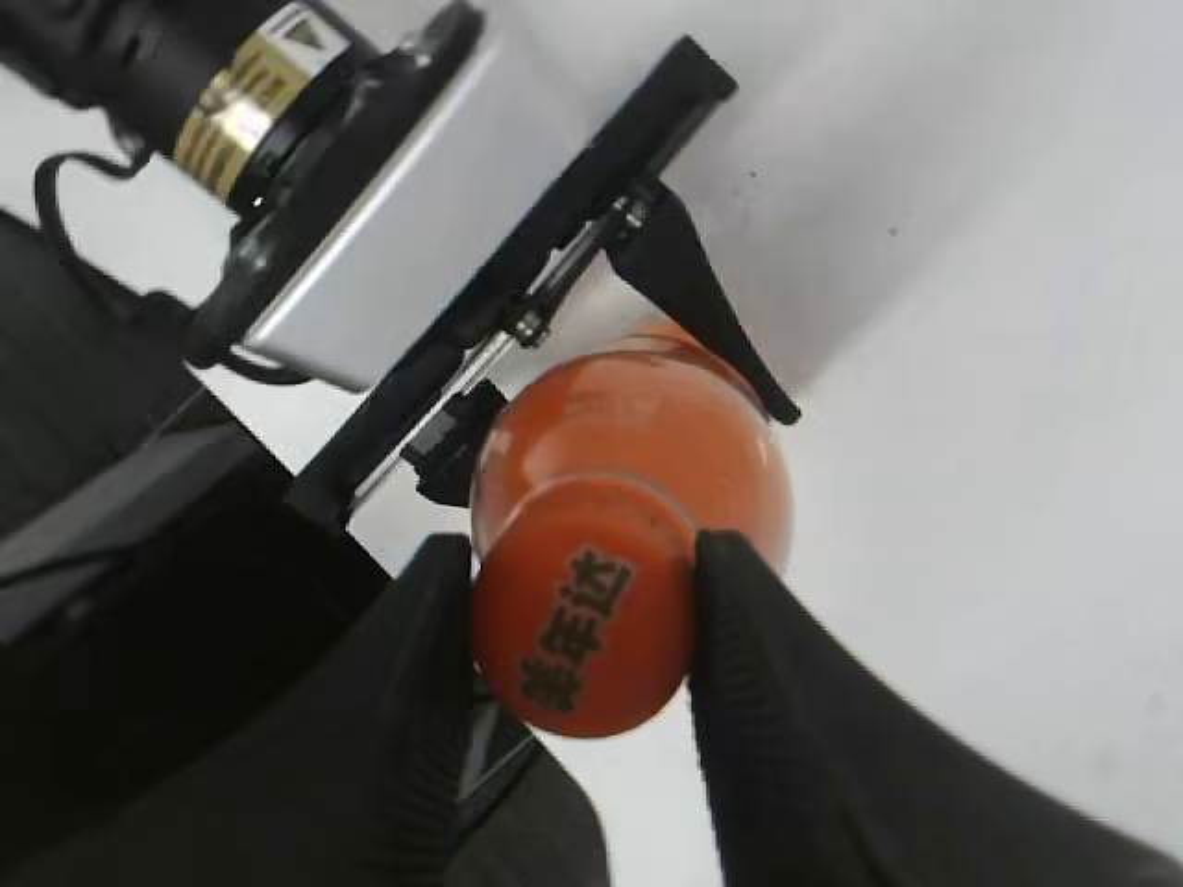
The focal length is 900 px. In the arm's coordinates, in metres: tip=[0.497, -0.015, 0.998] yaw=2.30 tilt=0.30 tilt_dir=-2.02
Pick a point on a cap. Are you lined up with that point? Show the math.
Cap: at (575, 632)
Where the gripper would land: (587, 600)
Gap right in the image ≈ -0.001 m
Gap up in the image ≈ -0.001 m
Image right, in the arm's axes = (cos(yaw), sin(yaw)) = (cos(2.30), sin(2.30)) = (-0.666, 0.746)
Image up, in the arm's axes = (-sin(yaw), cos(yaw)) = (-0.746, -0.666)
Move = gap right × image right + gap up × image up = -0.001 × (-0.666, 0.746) + (-0.001) × (-0.746, -0.666) = (0.001, 0.000) m
Target = tip + move = (0.497, -0.015) + (0.001, 0.000) = (0.498, -0.015) m
Distance to move = √(0.001² + 0.000²) = 0.001 m
Lined up (within 0.02 m)? 0.001 < 0.02, so yes
